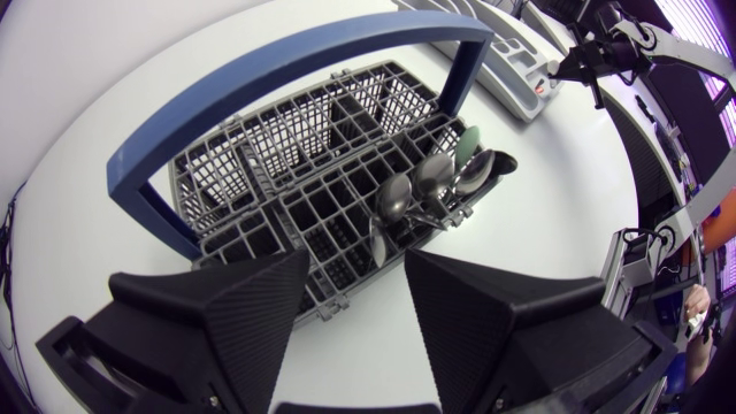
Measured from the camera, the spot at [469, 101] is 39 centimeters away.
Straight-line distance, the spot at [491, 140] to the spot at [431, 56]: 20 centimeters.
From where the picture was taken, the spot at [449, 204] is about 17 centimeters away.
Measured from the camera, the spot at [431, 56] is 43 centimeters away.
The actual distance between the spot at [449, 204] and the spot at [521, 113] is close to 31 centimeters.
